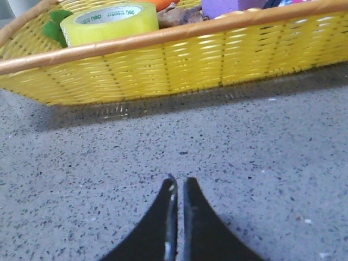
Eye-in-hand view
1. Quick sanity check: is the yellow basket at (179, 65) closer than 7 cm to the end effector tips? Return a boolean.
false
